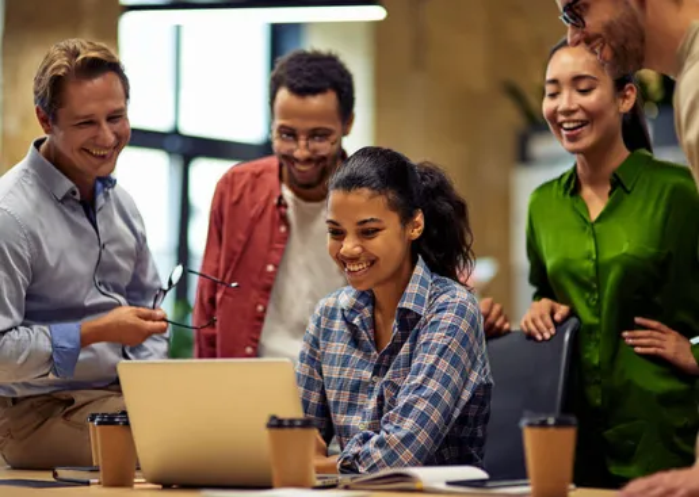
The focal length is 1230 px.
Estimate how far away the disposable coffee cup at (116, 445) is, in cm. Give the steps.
Edges: (113, 413), (119, 486)
True span ≈ 13.2 cm
Span in the image = √((119 − 113)² + (486 − 413)²) = 73 px
Depth = focal length × true span ÷ span in the image = 1230 × 13.2 ÷ 73 = 222.4 cm
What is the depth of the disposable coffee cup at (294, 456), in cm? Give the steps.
Edges: (293, 417), (293, 487)
True span ≈ 11.0 cm
Span in the image = 487 − 417 = 70 px
Depth = focal length × true span ÷ span in the image = 1230 × 11.0 ÷ 70 = 193.3 cm
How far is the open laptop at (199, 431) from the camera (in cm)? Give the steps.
Edges: (128, 414), (303, 414)
True span ≈ 29.6 cm
Span in the image = 303 − 128 = 175 px
Depth = focal length × true span ÷ span in the image = 1230 × 29.6 ÷ 175 = 208.0 cm
